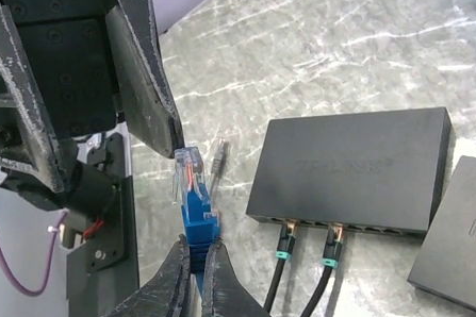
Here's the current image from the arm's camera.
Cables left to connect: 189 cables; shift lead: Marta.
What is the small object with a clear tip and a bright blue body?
It is the connector on the end of a network cable.
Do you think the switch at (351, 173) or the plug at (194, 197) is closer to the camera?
the plug
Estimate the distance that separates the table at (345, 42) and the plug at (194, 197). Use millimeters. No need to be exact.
365 millimeters
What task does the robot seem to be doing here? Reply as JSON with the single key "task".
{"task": "handling a network cable, probably to plug it into a network box"}
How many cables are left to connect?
There are 189 cables left to connect.
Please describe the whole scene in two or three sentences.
A robot's gripper is at a blue network connector over a pale, marble-patterned surface. Beside it sits a flat black box with two dark cables running into its near side, and part of another dark box shows at the right edge. More dark machinery and a purple wire can be seen on the left.
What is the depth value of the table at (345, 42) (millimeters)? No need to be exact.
426 millimeters
